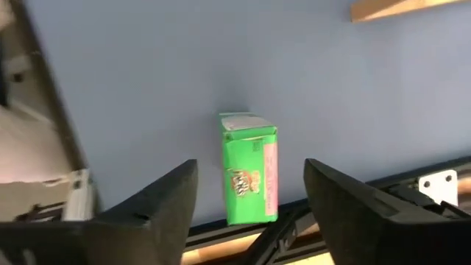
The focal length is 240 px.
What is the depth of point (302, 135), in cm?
29.8
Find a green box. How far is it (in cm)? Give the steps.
Location: (249, 132)
Endpoints: (224, 169), (277, 166)
Apparent size = sqrt((277 - 224)^2 + (169 - 166)^2) = 53 px
Physical size: about 4.0 cm
Distance = focal length * physical size / apparent size = 240 * 4.0 / 53 = 18.1 cm
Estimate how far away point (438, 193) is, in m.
0.297
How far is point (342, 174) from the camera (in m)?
0.087
